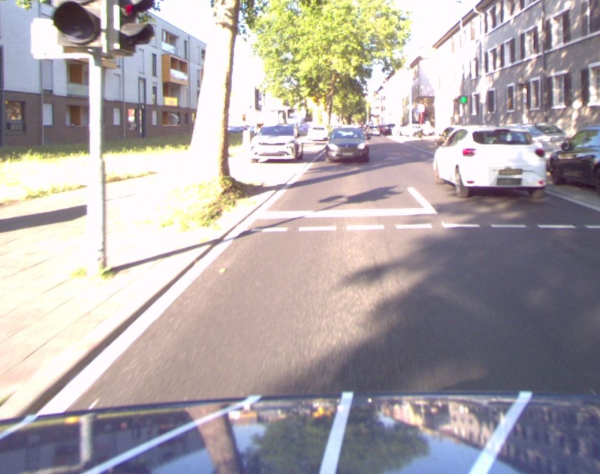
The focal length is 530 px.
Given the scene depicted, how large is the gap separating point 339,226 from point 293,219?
3.87 feet

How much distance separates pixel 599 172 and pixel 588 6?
13299 millimetres

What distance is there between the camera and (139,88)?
161ft

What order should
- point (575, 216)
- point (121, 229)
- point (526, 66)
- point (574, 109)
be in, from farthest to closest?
point (526, 66) > point (574, 109) > point (575, 216) > point (121, 229)

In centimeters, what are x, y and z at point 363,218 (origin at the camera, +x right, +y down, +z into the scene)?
(117, -34, 926)

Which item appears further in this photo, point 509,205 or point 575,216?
point 509,205

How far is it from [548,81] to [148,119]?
38.7m

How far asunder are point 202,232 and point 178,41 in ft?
190

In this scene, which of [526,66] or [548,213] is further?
[526,66]

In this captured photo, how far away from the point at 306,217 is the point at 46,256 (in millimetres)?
4200

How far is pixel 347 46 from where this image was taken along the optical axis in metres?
48.4

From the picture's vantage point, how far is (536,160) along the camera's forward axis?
9.00m

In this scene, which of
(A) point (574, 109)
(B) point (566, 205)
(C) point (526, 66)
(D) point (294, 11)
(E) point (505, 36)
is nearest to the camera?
(B) point (566, 205)

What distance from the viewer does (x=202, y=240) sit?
7827mm

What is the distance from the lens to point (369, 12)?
162ft

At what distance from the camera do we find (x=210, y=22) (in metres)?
10.6

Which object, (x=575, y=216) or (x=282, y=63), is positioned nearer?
(x=575, y=216)

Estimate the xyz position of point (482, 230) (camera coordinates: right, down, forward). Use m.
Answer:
(2.88, -0.11, 8.06)

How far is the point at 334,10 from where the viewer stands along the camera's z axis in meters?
45.4

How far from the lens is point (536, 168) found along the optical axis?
9062mm

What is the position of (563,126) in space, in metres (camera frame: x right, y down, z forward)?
(12.16, -4.95, 22.44)

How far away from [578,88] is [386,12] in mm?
31645

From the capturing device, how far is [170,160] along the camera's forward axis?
20.7 meters
